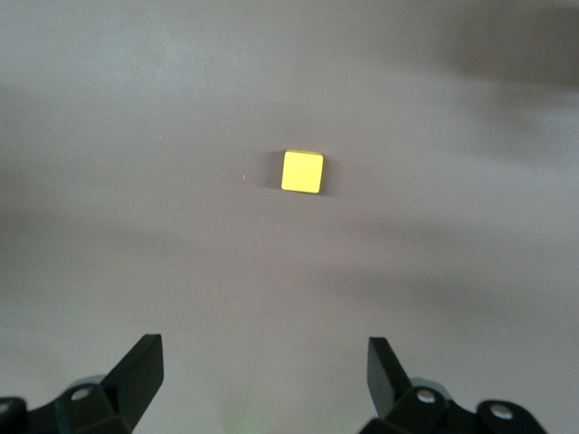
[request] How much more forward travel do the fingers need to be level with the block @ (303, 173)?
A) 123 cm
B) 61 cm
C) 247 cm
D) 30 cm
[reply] D) 30 cm
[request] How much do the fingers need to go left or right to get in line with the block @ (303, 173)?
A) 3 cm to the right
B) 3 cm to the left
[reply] A) 3 cm to the right
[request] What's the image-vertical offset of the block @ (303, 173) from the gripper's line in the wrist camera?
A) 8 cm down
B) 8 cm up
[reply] B) 8 cm up
